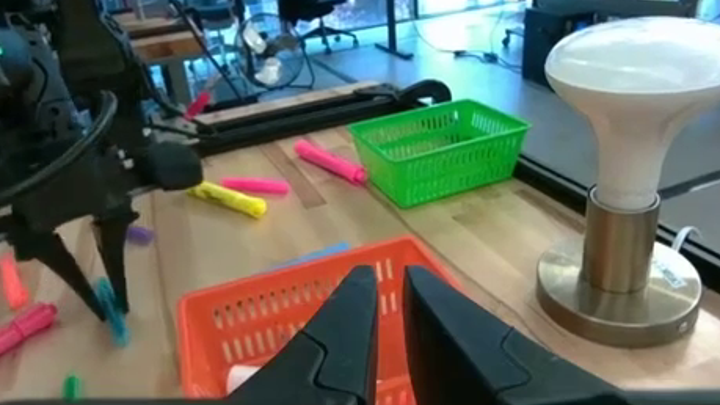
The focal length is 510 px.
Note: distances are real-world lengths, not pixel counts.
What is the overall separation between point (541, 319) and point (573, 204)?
151mm

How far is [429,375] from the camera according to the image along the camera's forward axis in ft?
0.277

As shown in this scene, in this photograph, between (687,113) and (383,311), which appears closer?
(687,113)

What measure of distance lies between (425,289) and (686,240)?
1.164 feet

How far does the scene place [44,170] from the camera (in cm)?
26.6

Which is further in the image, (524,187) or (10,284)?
(524,187)

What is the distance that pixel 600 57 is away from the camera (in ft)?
0.853

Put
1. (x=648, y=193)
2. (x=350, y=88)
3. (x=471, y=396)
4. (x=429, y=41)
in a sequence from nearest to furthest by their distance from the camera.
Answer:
(x=471, y=396), (x=648, y=193), (x=350, y=88), (x=429, y=41)

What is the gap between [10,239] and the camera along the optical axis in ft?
1.080

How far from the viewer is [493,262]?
39.9 cm

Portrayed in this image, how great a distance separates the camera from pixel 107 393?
1.023 feet

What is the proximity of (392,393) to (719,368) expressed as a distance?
19.6 cm

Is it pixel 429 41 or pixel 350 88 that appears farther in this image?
pixel 429 41

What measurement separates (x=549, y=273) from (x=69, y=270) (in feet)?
1.085

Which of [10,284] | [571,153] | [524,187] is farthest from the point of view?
[571,153]

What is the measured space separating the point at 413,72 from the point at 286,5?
48.78 inches

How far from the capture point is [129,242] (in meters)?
0.474

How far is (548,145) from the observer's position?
2.532 metres

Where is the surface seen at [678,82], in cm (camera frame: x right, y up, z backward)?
(14.8, 5.6, -23.9)

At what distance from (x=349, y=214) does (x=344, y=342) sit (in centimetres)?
41.2

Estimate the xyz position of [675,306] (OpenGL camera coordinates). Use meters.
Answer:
(0.190, -0.063, -0.309)

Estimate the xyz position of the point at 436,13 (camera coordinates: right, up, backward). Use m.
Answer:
(0.749, 1.843, -4.993)

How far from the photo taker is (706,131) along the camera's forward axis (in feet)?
8.623
